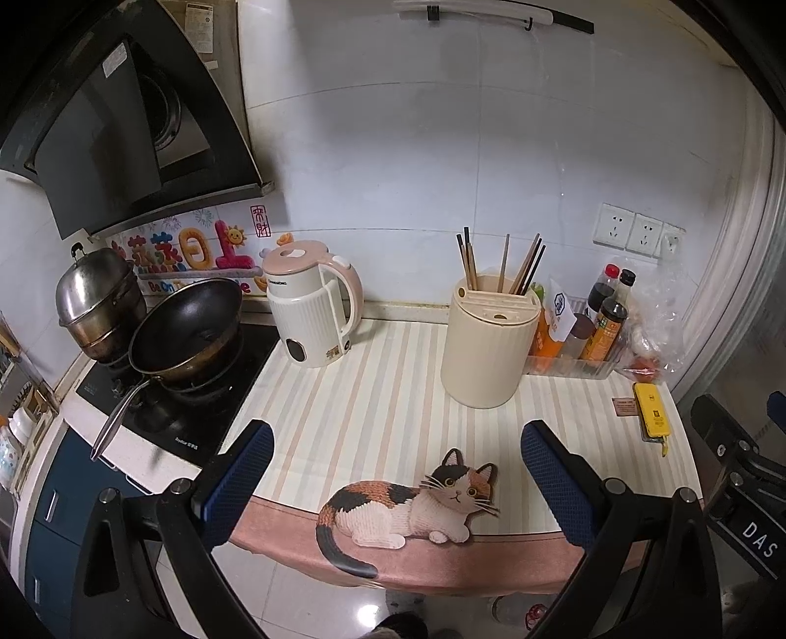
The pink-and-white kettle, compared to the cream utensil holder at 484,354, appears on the left side in the image.
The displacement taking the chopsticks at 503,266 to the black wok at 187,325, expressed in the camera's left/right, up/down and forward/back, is 735 mm to the left, 96 mm down and 137 mm forward.
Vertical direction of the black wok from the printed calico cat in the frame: up
